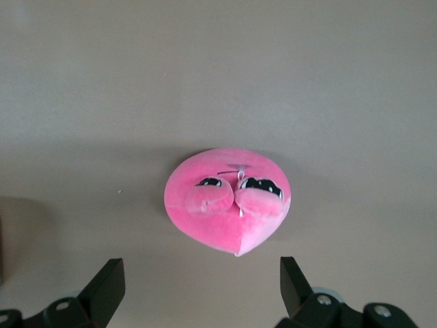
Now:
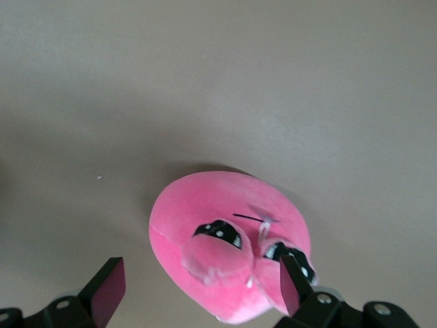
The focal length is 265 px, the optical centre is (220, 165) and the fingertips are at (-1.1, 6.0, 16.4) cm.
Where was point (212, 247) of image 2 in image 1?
[201, 189]
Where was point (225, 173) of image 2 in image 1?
[207, 151]
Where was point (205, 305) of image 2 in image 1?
[221, 245]
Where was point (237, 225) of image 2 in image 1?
[219, 177]
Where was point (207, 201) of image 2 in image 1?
[197, 171]
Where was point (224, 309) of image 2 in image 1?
[233, 240]
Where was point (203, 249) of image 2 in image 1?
[195, 193]
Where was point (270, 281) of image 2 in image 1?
[247, 201]
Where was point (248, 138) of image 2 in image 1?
[219, 122]
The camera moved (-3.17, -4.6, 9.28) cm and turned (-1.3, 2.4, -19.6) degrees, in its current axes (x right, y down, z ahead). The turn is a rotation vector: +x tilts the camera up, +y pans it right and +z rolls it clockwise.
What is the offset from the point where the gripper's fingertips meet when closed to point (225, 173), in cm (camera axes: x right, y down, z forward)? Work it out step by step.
In image 1: (207, 151)
Lens distortion: small
Without the rotation = (207, 151) rotated by (1.3, -2.4, 19.6) degrees = (203, 140)
Disparity in y = 140 - 173 = -33 px
Pixels from centre = 140 - 165 = -25 px
Depth = (focal length × move down - pixels from centre × move ahead) / disparity = (265 × (-4.6) - (-25) × 9.28) / (-33) = (-1219 - (-232)) / (-33) = -987 / (-33) = 29.9 cm
Right of the camera = (x - centre x) × depth / focal length = (225 - 220) × 29.9 / 265 = 0.6 cm
Down from the camera = (y - centre y) × depth / focal length = (173 - 165) × 29.9 / 265 = 0.9 cm
From the fingertips = (right, down, depth) - fingertips = (0.6, 0.9, 29.9) - (-1.1, 6.0, 16.4) = (1.7, -5.1, 13.5) cm
Is that point where the fingertips would close? no
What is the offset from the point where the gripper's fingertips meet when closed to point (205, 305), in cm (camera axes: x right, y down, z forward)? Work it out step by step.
In image 1: (221, 245)
Lens distortion: small
Without the rotation = (221, 245) rotated by (1.3, -2.4, 19.6) degrees = (184, 233)
Disparity in y = 233 - 305 = -72 px
Pixels from centre = 233 - 165 = 68 px
Depth = (focal length × move down - pixels from centre × move ahead) / disparity = (265 × (-4.6) - 68 × 9.28) / (-72) = (-1219 - 631.04) / (-72) = -1850.04 / (-72) = 25.7 cm
Right of the camera = (x - centre x) × depth / focal length = (205 - 220) × 25.7 / 265 = -1.5 cm
Down from the camera = (y - centre y) × depth / focal length = (305 - 165) × 25.7 / 265 = 13.6 cm
From the fingertips = (right, down, depth) - fingertips = (-1.5, 13.6, 25.7) - (-1.1, 6.0, 16.4) = (-0.4, 7.6, 9.3) cm
Is that point where the fingertips would close? no
